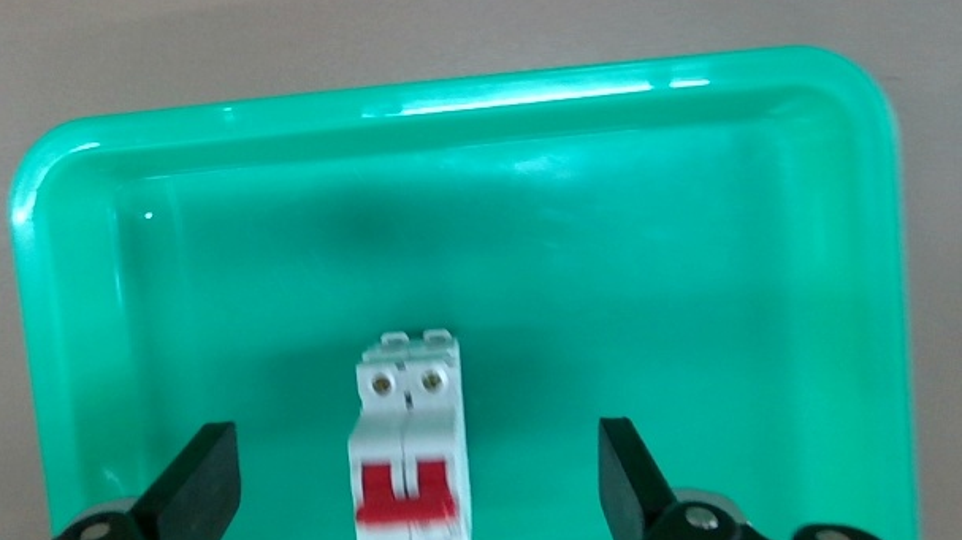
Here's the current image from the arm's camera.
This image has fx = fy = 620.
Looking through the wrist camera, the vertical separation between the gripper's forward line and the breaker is 2.2 cm down.
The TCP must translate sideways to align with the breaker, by 0.6 cm left.
